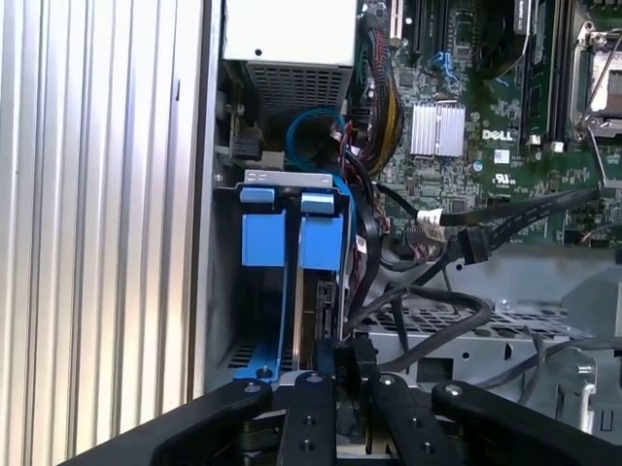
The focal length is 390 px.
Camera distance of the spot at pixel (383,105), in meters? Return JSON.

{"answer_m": 0.249}

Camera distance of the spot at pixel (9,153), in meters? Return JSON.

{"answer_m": 0.338}

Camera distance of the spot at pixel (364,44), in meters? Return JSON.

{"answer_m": 0.263}

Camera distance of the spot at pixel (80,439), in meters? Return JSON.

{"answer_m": 0.347}

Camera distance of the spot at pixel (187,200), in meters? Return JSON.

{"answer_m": 0.344}

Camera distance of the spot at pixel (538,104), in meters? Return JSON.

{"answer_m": 0.306}

